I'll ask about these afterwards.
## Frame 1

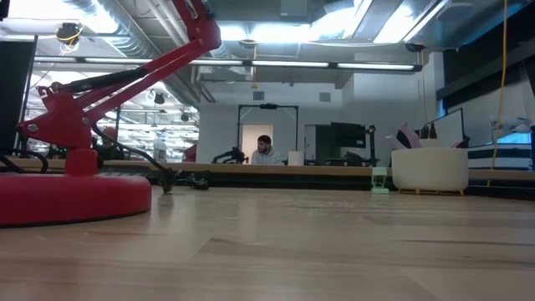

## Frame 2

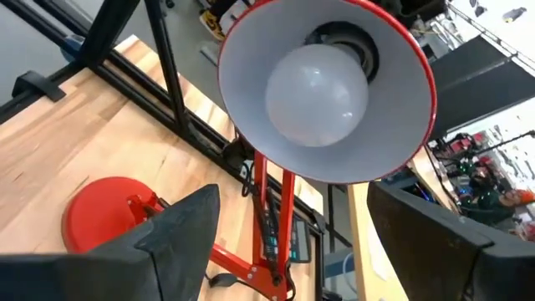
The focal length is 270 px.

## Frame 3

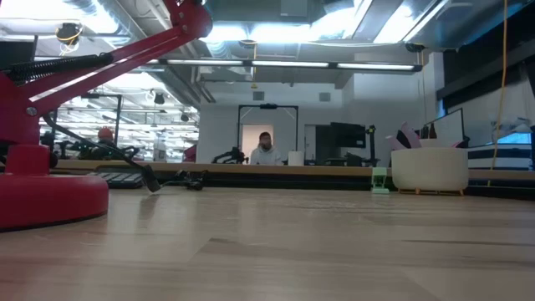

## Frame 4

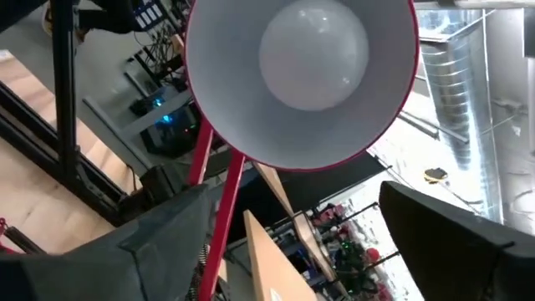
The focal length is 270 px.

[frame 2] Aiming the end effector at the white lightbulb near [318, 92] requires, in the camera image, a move up.
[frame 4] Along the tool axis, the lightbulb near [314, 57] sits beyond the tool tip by 2 inches.
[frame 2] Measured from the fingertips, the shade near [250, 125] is 4 inches away.
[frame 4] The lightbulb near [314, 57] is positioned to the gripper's right.
